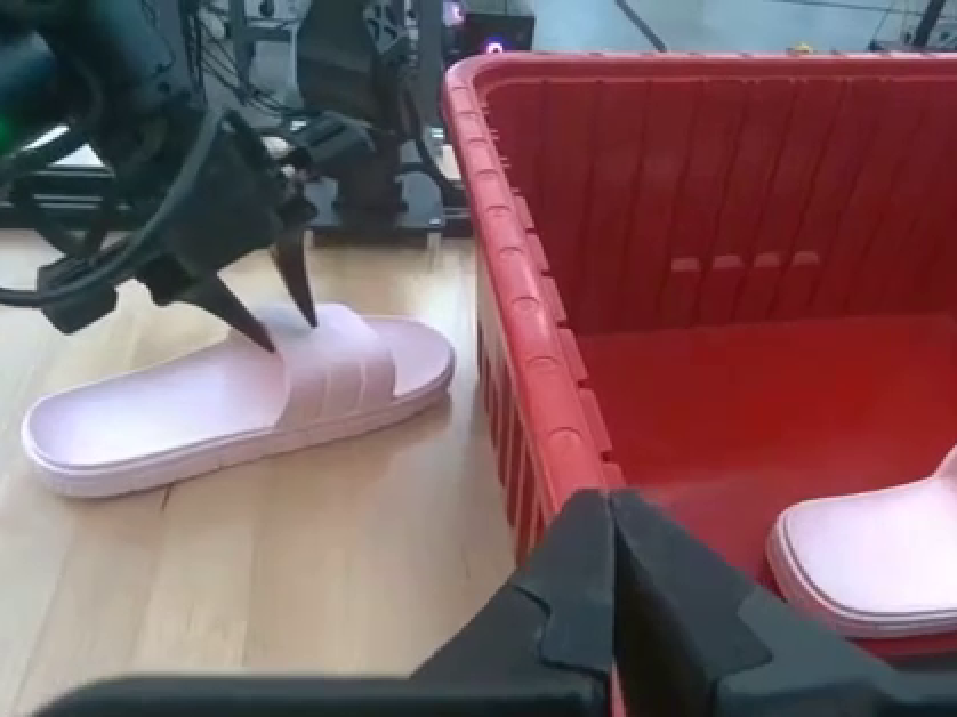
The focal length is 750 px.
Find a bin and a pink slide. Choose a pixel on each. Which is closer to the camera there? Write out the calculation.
Bin: pixel (841, 261), depth ≈ 57.2 cm
Pink slide: pixel (236, 403), depth ≈ 44.5 cm
Depths: 44.5 < 57.2
Answer: pink slide
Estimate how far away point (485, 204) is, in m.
0.307
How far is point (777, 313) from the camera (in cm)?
59.3
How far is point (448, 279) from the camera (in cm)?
62.5
